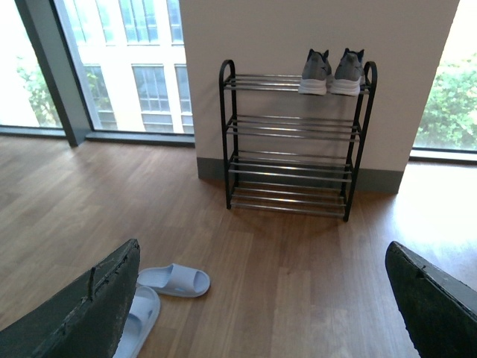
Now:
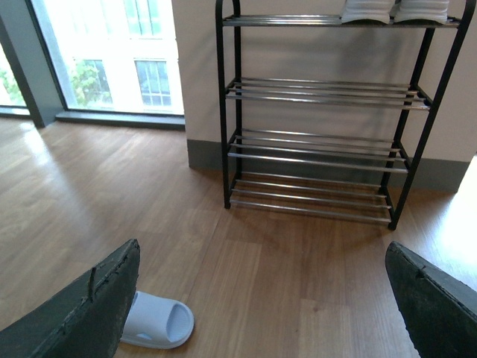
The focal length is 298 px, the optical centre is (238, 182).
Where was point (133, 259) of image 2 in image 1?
on the gripper
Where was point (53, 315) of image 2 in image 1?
on the gripper
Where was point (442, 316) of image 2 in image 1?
on the gripper
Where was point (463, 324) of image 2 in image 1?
on the gripper
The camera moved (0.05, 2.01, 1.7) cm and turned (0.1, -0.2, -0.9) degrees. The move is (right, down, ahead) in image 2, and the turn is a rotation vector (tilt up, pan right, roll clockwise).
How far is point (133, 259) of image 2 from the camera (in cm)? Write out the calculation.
Match in image 1: it moves with the camera, so can't triangulate
Estimated depth ≈ 9.0 cm
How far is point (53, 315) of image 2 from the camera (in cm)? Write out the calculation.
Match in image 1: it moves with the camera, so can't triangulate
Estimated depth ≈ 6.4 cm
